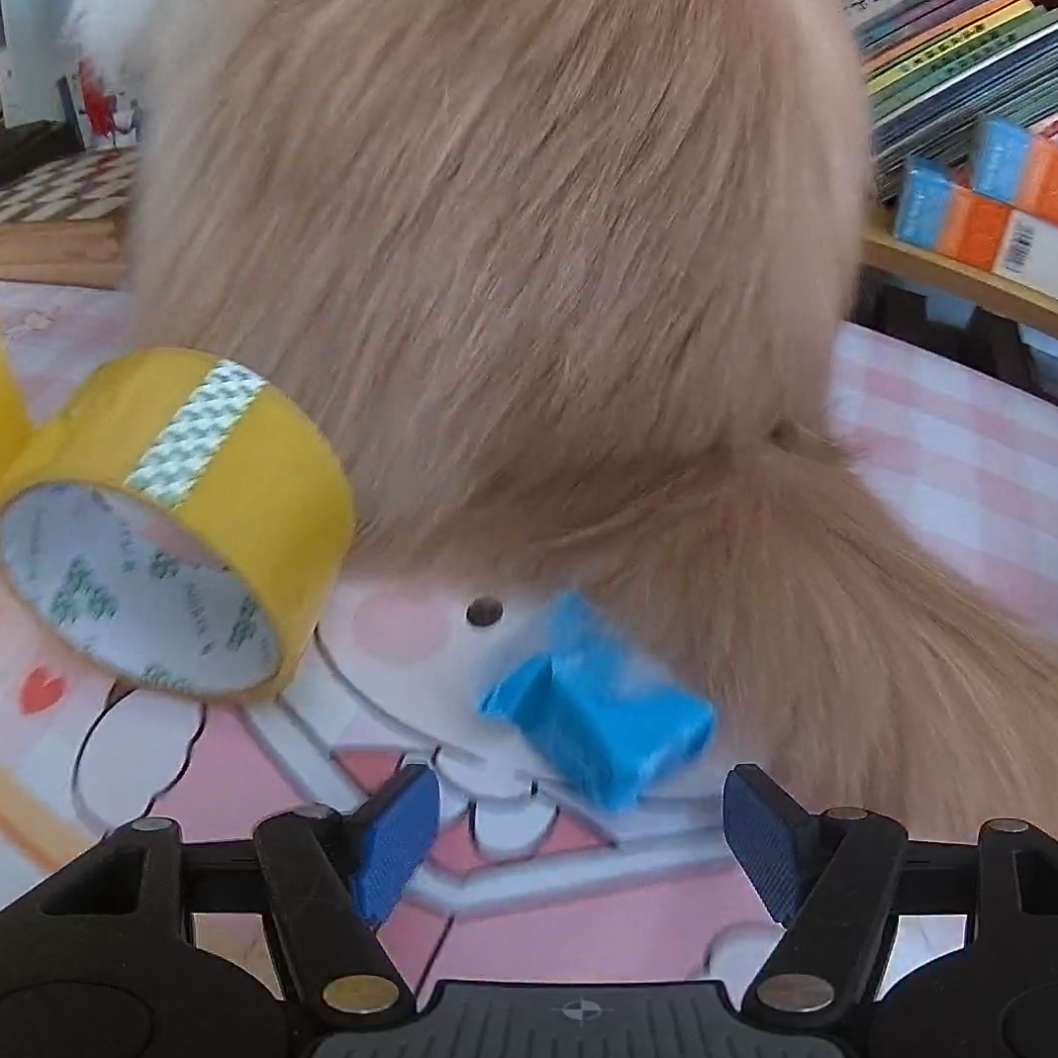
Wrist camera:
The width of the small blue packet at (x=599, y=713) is 4.0 centimetres.
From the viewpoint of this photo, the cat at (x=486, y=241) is 14.5 centimetres away.
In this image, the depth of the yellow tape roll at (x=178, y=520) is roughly 12.1 centimetres.
